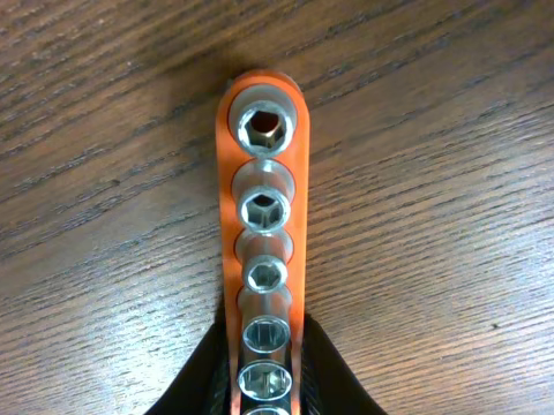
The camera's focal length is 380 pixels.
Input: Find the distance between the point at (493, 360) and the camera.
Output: That's 101 mm.
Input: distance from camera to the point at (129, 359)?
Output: It's about 100 mm away.
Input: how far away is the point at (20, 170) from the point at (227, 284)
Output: It comes to 51 mm.
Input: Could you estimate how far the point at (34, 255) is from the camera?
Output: Maybe 87 mm.
